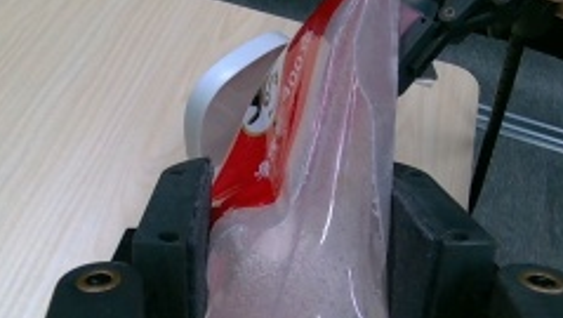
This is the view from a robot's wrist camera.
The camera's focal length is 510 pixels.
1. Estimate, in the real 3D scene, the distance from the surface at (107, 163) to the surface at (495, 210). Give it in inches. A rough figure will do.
39 in
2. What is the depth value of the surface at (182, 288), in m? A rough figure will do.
0.08 m
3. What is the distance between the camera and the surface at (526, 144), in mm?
1304 mm
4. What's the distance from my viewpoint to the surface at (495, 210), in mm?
1170 mm
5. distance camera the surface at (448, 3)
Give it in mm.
255 mm
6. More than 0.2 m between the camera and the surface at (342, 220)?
no
